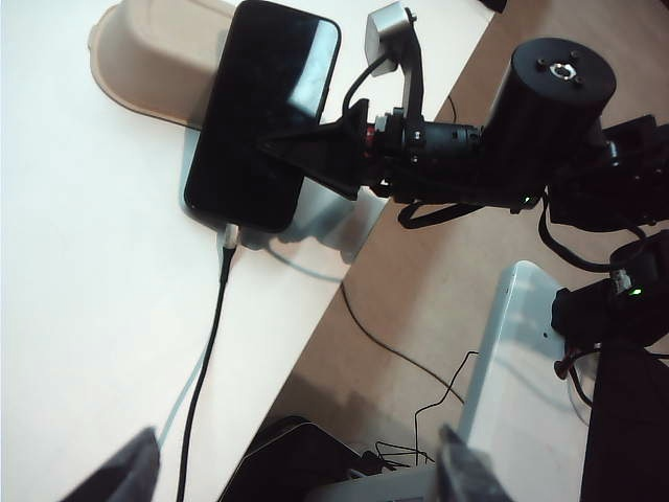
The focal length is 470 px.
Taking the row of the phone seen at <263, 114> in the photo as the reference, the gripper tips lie below it.
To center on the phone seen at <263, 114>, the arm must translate left.
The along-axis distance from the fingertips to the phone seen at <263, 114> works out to 30.5 centimeters.
